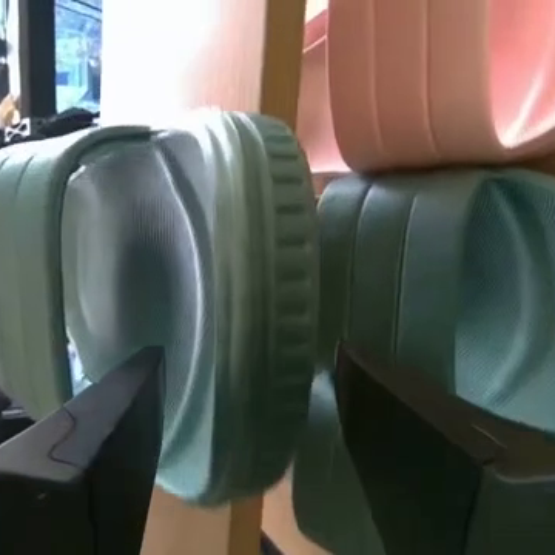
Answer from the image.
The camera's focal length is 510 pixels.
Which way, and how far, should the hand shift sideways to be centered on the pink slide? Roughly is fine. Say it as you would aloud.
Nine centimetres to the right
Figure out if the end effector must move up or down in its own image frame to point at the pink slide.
Up
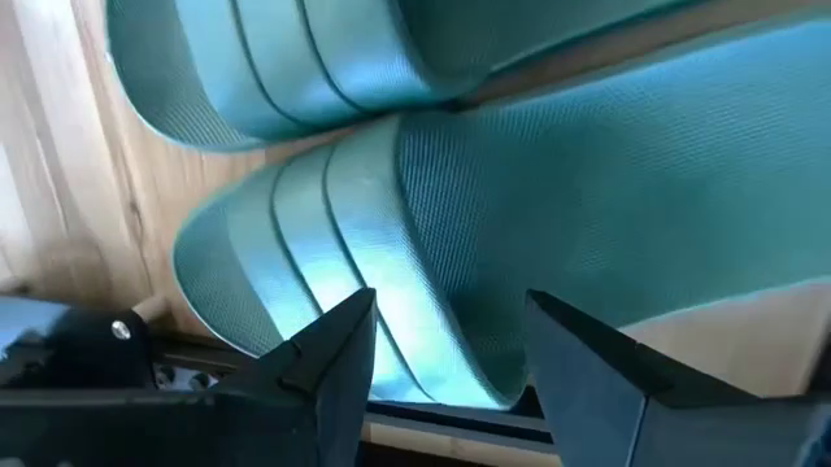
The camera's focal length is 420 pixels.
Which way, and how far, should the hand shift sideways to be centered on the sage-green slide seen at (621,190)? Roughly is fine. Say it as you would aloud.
Six centimetres to the right
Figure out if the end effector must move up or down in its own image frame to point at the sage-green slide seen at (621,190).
Up
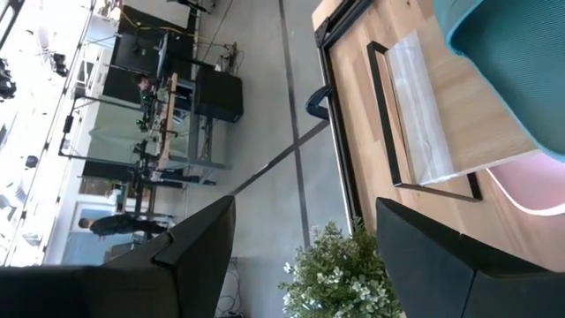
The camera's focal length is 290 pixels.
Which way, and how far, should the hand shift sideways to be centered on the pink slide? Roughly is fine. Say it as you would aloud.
Twenty-eight centimetres to the right
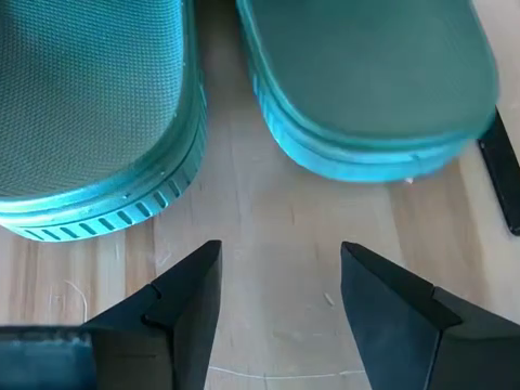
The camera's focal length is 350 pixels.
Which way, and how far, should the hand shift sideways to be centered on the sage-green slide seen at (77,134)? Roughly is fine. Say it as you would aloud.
Seven centimetres to the left
